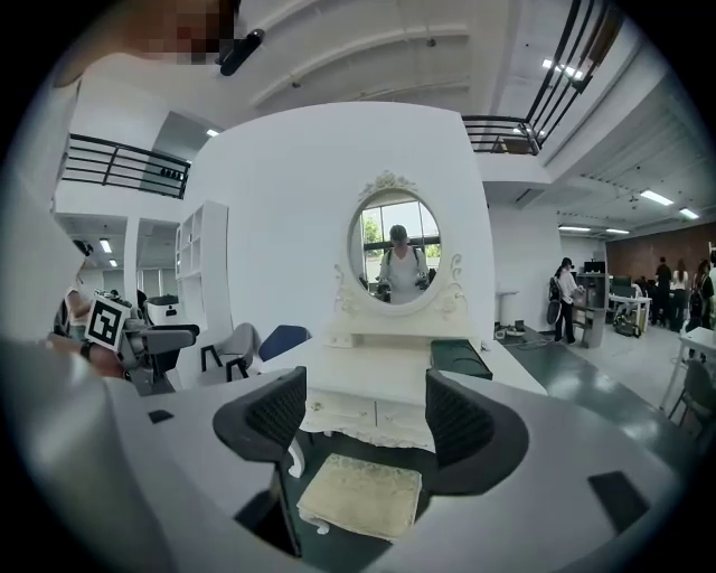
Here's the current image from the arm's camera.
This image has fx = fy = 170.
Operator: the camera and the spot at pixel 489,332 more than 40 centimeters apart?
Robot: yes
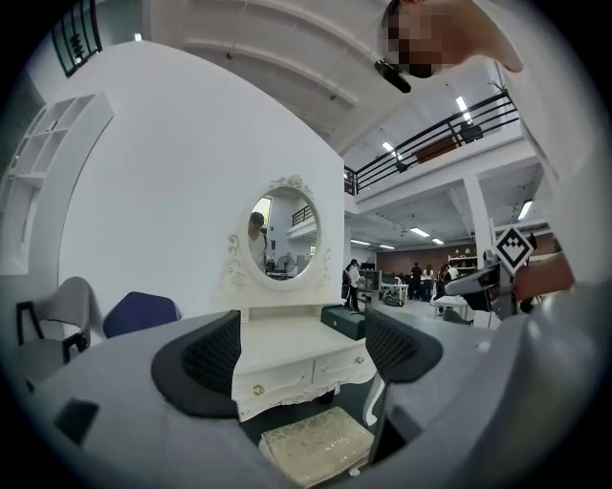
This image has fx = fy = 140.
Operator: the camera and the spot at pixel 255,267 more than 90 centimeters apart?
Robot: no
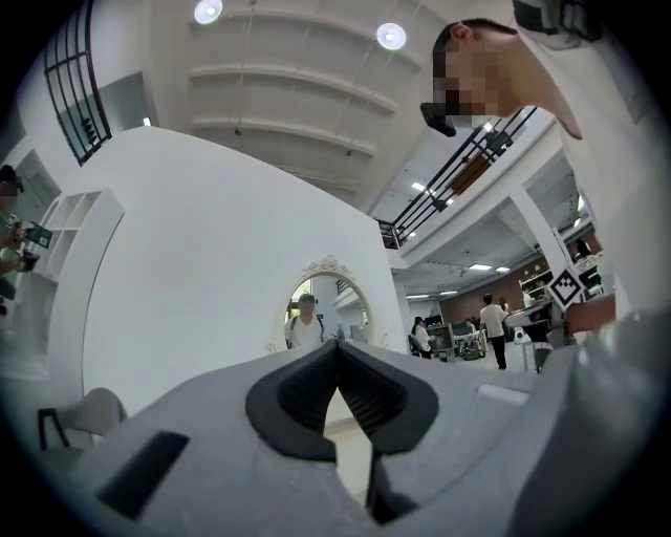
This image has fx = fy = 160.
Operator: the camera and the spot at pixel 201,321 more than 100 centimeters apart?
Robot: no
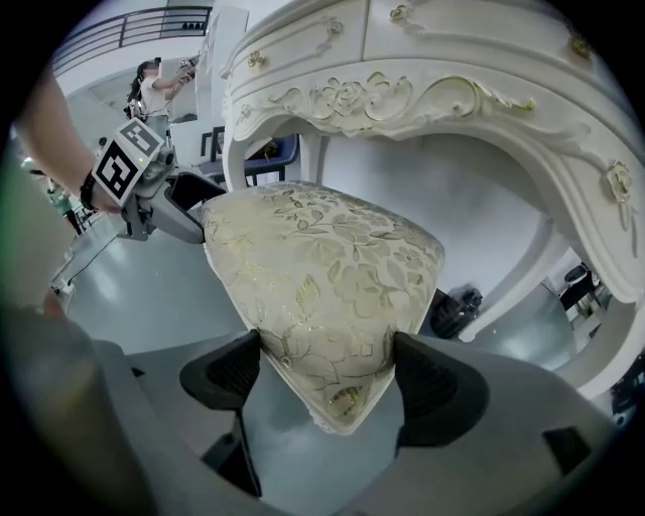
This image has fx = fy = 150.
Operator: the camera and the spot at pixel 320,264 more than 7 centimeters apart?
Robot: yes
